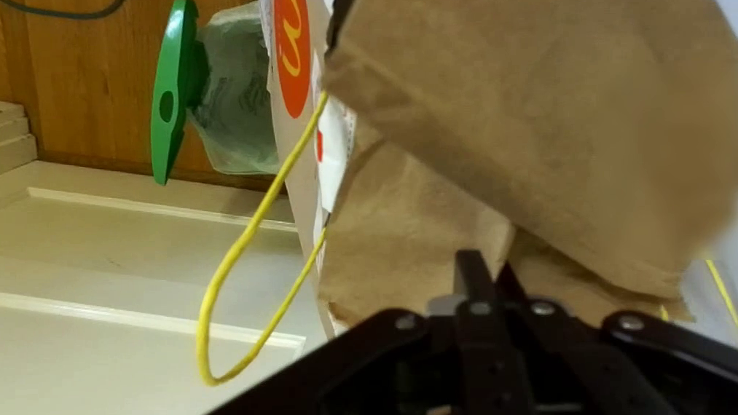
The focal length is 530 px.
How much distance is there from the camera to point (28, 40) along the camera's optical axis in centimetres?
117.1

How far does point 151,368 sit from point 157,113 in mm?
341

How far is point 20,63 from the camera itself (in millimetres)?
1192

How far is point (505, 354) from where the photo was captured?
0.099 metres

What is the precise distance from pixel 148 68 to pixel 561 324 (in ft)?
3.922

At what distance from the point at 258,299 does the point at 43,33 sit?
2.632ft

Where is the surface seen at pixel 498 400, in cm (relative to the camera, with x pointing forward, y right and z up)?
(8.6, 2.1, -3.2)

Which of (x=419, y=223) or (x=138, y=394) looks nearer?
(x=419, y=223)

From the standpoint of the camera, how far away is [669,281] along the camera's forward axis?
6.39 inches

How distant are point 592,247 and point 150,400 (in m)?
0.582

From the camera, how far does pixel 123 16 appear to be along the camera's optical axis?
1123 millimetres

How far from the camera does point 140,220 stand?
41.05 inches

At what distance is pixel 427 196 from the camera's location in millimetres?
163

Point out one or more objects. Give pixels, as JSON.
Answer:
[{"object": "small brown paper bag", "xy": [552, 97]}]

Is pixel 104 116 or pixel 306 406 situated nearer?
pixel 306 406

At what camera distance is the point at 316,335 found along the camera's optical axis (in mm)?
733

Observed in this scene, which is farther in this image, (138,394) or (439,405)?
(138,394)

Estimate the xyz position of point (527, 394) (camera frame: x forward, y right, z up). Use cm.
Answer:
(8.8, 2.7, -3.2)
